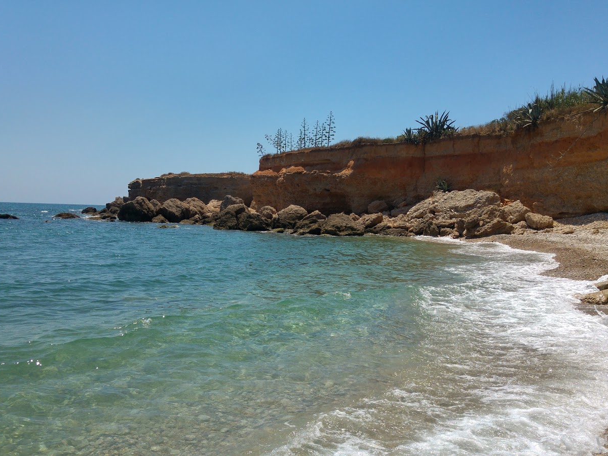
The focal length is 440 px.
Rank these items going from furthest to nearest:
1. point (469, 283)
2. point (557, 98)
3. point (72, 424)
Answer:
1. point (557, 98)
2. point (469, 283)
3. point (72, 424)

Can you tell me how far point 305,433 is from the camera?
11.8 ft

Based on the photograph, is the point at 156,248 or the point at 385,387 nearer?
the point at 385,387

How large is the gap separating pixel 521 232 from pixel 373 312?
13.9 metres

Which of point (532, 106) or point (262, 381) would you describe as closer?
point (262, 381)

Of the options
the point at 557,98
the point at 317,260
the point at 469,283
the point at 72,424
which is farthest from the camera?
the point at 557,98

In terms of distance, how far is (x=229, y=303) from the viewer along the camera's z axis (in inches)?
327

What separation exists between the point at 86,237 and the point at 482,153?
71.3 ft

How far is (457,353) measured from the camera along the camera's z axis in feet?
17.9

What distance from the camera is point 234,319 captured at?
713 cm

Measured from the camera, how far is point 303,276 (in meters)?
11.4

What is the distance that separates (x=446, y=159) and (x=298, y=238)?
33.8ft

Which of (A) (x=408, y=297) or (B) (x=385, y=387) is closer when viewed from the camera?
(B) (x=385, y=387)

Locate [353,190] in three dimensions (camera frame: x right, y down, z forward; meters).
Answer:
(3.30, -2.46, 29.09)

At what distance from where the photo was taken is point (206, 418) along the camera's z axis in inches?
155

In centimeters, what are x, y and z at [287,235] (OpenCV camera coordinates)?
(-90, 43, 2400)

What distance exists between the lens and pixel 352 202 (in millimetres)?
29570

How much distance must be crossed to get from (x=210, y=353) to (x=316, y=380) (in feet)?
5.06

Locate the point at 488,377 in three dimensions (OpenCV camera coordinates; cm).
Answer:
(196, 158, 467)

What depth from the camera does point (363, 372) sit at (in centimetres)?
495

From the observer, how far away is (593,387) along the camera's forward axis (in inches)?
167

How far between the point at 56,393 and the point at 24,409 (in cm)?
35

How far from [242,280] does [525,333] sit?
6704 millimetres
